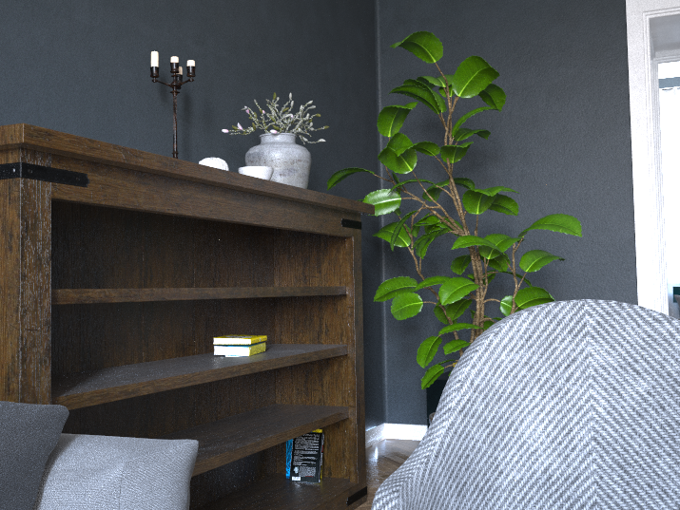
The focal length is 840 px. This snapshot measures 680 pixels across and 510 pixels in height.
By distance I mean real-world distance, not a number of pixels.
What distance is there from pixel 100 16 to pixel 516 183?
2.58 meters

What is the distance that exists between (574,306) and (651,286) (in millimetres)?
3042

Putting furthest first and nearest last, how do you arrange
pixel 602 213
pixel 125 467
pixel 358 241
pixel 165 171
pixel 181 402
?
pixel 602 213 → pixel 358 241 → pixel 181 402 → pixel 165 171 → pixel 125 467

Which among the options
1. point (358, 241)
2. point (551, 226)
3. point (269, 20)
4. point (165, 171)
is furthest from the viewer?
point (269, 20)

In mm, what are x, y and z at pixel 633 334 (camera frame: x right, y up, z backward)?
(461, -125, -1335)

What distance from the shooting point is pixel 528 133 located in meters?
4.48

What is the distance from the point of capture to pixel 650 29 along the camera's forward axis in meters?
4.59

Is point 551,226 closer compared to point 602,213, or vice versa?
point 551,226

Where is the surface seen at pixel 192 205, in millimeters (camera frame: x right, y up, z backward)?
(-395, 133, -2253)

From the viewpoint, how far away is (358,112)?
4539 mm

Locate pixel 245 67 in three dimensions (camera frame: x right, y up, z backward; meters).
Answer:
(-0.38, 0.76, -3.41)

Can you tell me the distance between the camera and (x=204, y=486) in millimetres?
2955

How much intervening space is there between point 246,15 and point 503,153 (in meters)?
1.73

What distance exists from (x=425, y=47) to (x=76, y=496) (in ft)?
8.97

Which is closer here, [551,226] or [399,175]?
[551,226]

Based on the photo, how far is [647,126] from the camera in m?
4.22

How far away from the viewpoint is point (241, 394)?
321cm

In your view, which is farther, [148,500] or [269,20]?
[269,20]

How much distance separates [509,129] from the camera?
4525mm

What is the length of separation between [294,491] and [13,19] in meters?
1.89

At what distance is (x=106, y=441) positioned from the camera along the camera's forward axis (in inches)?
53.4

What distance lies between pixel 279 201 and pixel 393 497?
1.71 meters

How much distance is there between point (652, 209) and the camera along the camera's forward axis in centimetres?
421
